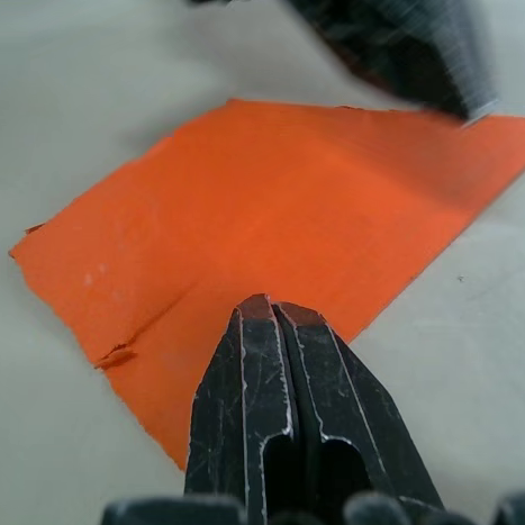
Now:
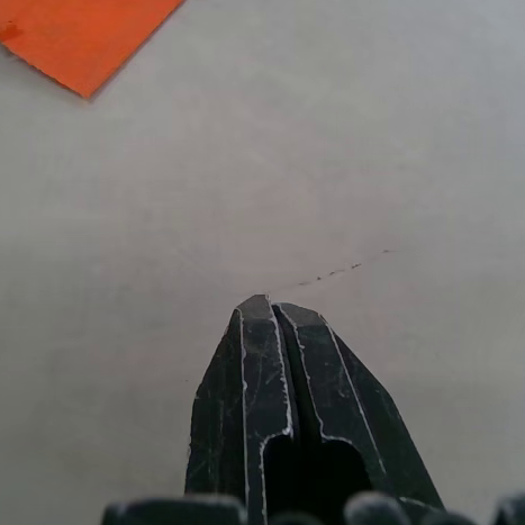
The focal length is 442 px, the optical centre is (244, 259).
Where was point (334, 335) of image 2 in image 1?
on the gripper
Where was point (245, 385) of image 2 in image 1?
on the gripper
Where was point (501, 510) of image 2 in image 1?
on the gripper
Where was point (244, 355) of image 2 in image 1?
on the gripper
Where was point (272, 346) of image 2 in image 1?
on the gripper
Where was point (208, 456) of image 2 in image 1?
on the gripper
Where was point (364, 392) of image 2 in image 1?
on the gripper
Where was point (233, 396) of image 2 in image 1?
on the gripper
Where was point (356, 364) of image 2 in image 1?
on the gripper
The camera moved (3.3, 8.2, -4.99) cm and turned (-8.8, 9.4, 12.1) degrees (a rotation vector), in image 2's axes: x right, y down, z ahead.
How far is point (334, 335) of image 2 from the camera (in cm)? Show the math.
Match in image 1: it moves with the camera, so can't triangulate
Depth by eye ≈ 7.4 cm
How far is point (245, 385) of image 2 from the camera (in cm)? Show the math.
Match in image 1: it moves with the camera, so can't triangulate
Depth by eye ≈ 6.4 cm
